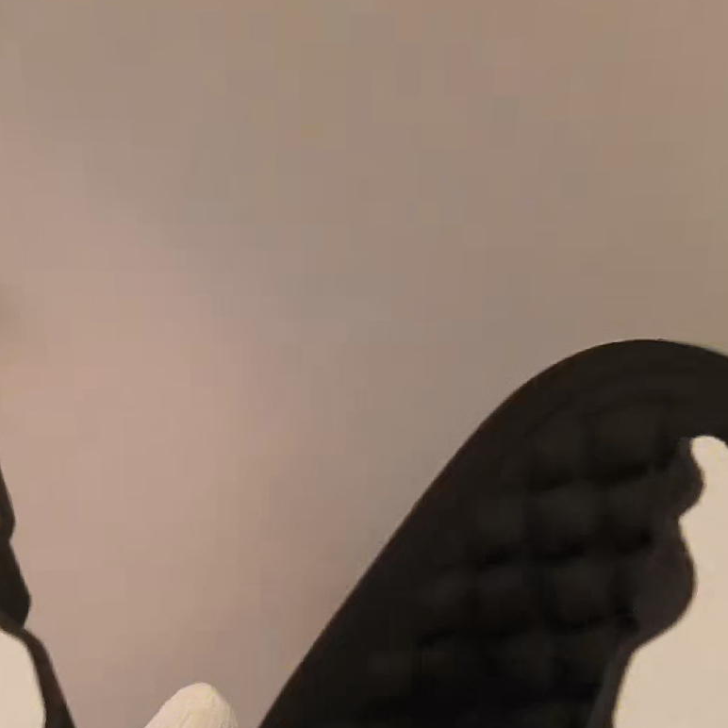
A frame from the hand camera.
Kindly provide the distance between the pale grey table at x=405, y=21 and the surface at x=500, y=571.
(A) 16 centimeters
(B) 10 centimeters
A

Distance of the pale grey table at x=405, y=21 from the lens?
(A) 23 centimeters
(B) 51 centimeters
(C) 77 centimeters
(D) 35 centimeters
A

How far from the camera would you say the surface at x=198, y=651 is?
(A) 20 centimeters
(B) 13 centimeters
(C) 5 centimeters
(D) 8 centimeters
A

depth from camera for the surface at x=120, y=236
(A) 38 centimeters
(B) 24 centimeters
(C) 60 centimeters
B

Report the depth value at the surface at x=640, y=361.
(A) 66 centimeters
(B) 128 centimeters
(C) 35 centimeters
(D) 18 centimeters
D

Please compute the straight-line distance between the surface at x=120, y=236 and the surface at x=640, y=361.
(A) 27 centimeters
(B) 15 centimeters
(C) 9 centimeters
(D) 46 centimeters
B

